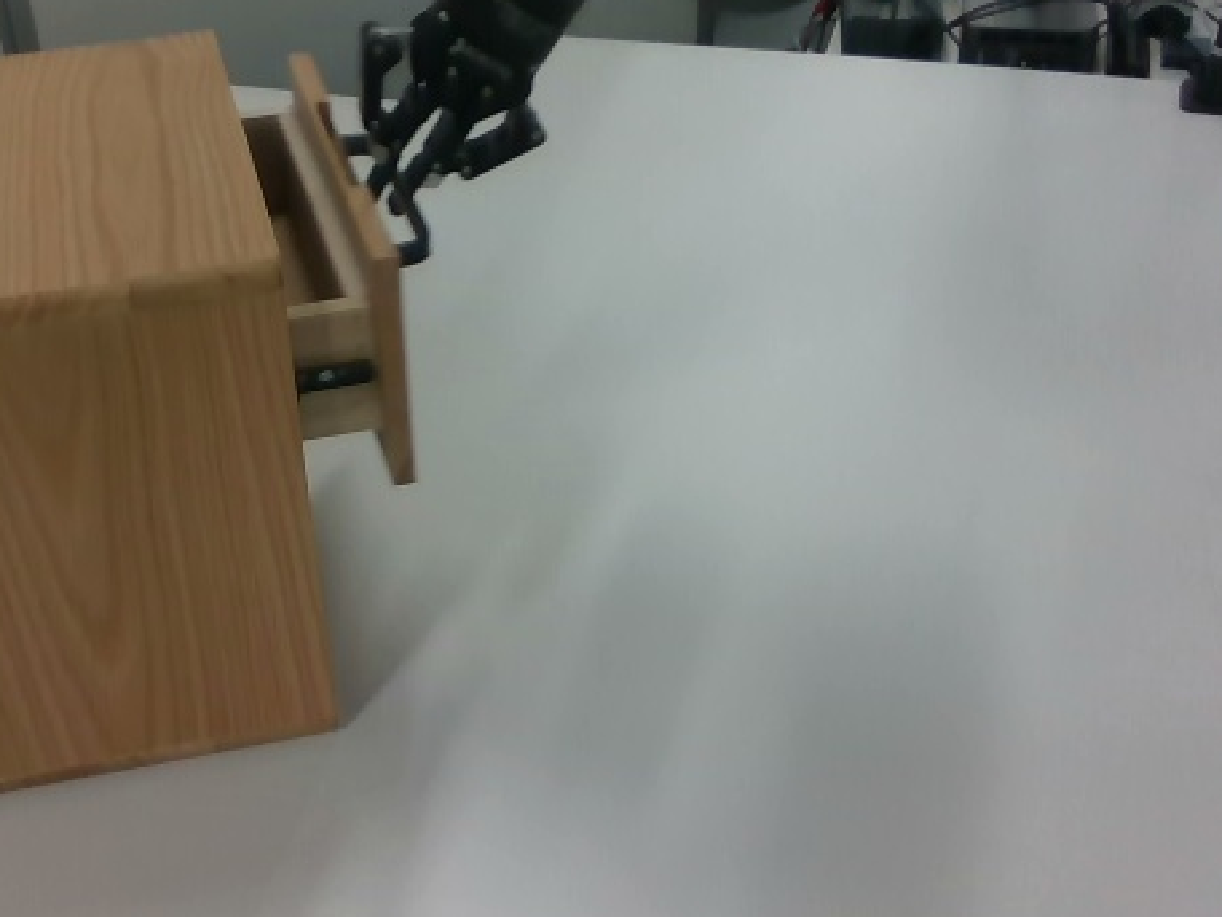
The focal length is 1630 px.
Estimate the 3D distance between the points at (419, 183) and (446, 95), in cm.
6.1
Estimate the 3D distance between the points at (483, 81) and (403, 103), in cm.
5.4
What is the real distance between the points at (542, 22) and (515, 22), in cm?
1.6
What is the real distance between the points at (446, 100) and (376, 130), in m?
0.045
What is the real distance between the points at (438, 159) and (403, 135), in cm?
2.8
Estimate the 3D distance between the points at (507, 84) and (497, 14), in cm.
6.0
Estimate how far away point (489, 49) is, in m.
0.937
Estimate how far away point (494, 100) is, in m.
0.975
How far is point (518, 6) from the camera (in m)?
0.923
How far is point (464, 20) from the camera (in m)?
0.934
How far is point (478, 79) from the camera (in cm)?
97.4
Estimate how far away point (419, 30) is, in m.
0.954
